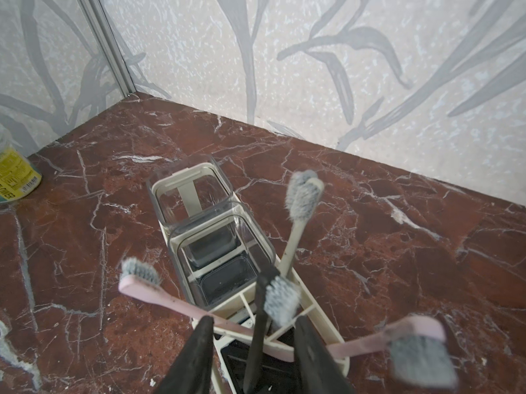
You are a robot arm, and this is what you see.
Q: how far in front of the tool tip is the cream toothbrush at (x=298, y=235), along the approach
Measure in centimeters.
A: Approx. 4.7 centimeters
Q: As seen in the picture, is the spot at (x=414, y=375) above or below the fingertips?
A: Below
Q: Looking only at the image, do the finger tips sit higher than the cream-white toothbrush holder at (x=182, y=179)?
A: No
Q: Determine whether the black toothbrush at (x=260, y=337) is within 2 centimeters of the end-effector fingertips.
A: Yes
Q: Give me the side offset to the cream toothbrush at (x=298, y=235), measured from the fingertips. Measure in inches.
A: Right 1.0 inches
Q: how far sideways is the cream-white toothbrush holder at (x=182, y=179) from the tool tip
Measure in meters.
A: Left 0.085 meters
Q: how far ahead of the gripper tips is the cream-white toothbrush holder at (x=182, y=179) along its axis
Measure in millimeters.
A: Approx. 185 millimeters
